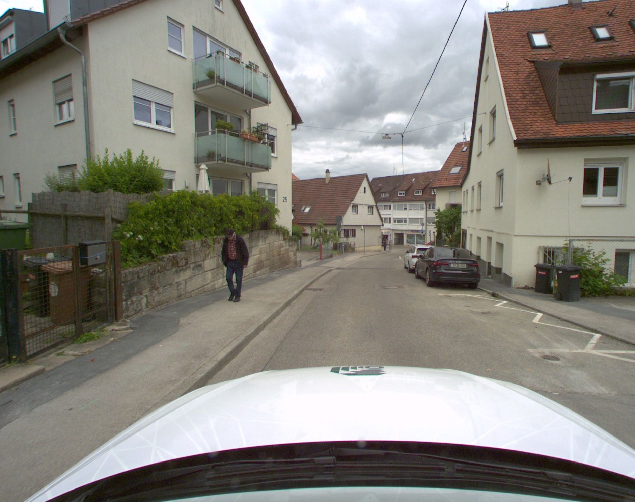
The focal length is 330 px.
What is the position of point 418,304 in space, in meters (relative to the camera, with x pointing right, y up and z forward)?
(2.53, -1.31, 7.89)

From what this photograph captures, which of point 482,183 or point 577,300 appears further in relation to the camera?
point 482,183

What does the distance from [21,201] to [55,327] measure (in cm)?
1369

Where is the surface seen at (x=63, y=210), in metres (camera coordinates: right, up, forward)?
(-5.11, 0.83, 7.28)

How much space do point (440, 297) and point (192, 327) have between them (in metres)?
6.45

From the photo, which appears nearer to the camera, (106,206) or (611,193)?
(106,206)

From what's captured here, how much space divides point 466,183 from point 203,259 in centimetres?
1846

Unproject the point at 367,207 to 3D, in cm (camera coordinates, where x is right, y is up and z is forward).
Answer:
(685, 577, 4308)

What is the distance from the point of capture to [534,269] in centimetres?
1019

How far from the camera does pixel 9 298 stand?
12.8 ft

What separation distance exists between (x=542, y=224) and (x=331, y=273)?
9.59m

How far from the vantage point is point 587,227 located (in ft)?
31.2

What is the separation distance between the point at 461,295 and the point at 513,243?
284cm

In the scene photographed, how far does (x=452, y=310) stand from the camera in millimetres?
7308

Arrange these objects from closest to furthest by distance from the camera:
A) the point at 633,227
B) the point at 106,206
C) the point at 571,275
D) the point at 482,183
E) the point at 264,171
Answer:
1. the point at 106,206
2. the point at 571,275
3. the point at 633,227
4. the point at 264,171
5. the point at 482,183

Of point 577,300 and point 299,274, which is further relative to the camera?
point 299,274

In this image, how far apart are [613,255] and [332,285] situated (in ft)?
30.4

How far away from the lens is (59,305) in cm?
458

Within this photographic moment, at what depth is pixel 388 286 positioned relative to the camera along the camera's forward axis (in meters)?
11.5

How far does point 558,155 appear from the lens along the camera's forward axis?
9625mm

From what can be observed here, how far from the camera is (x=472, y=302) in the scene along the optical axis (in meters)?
8.15

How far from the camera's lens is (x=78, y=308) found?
5.54 meters

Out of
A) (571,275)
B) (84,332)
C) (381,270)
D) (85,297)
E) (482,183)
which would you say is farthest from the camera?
(381,270)
